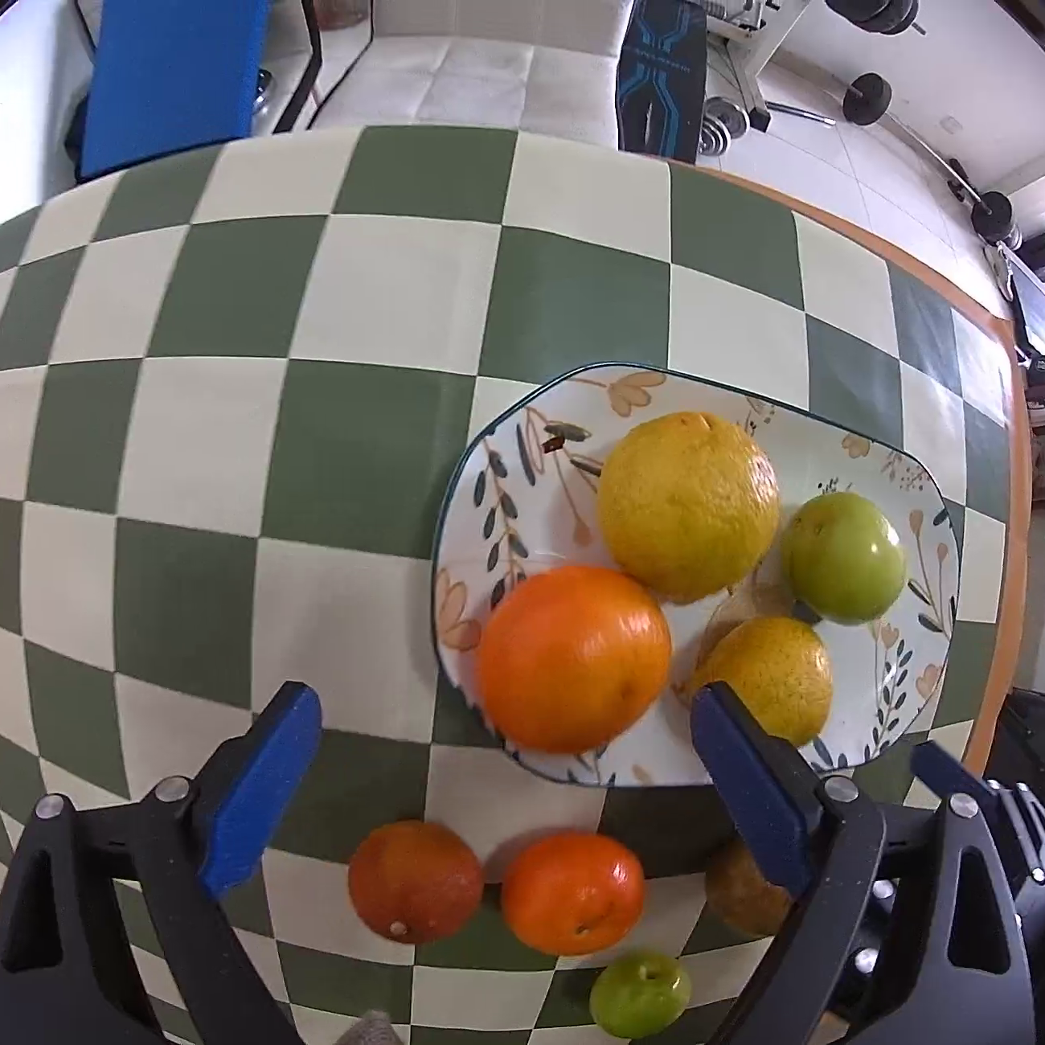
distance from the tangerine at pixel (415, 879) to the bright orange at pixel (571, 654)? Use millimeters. 105 millimeters
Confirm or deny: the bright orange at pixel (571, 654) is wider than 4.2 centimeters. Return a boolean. True
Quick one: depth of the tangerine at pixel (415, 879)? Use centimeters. 14.7 centimeters
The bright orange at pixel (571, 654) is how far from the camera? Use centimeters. 13.3 centimeters
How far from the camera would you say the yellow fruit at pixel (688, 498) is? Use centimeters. 13.3 centimeters
